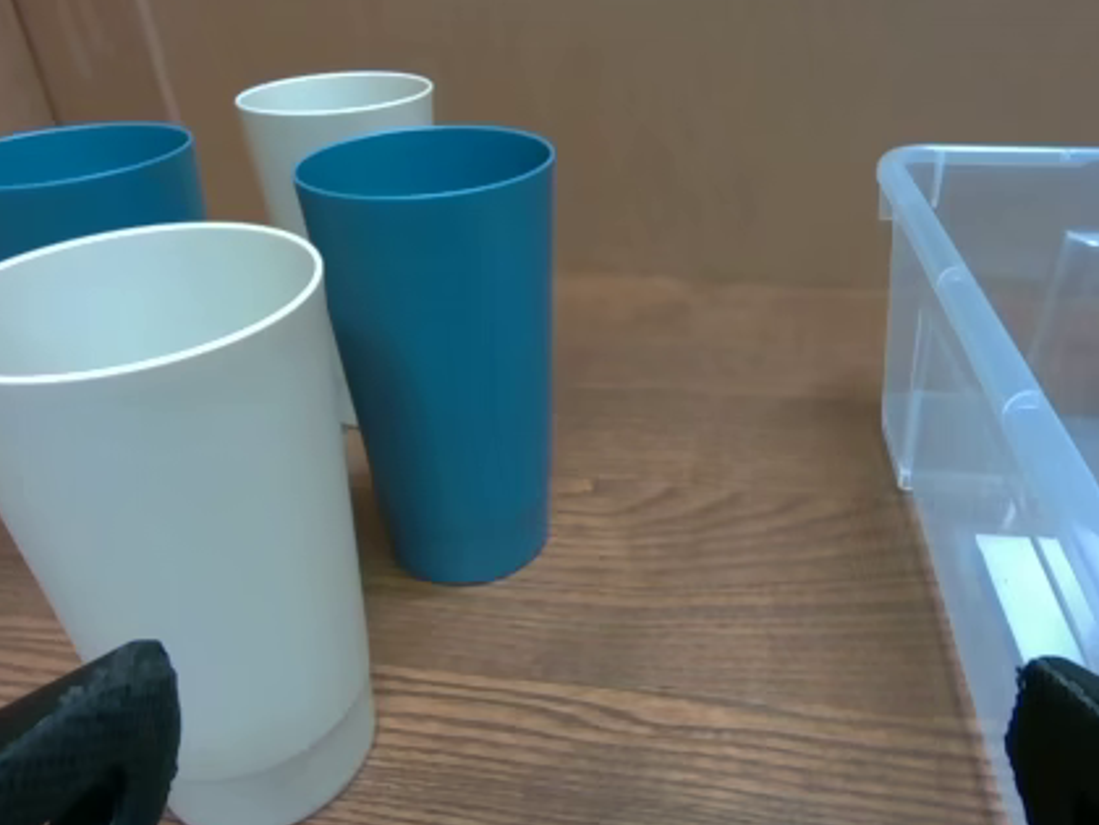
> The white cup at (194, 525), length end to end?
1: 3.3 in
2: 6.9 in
2
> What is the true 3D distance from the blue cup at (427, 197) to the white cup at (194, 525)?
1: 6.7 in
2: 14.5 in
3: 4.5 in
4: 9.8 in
3
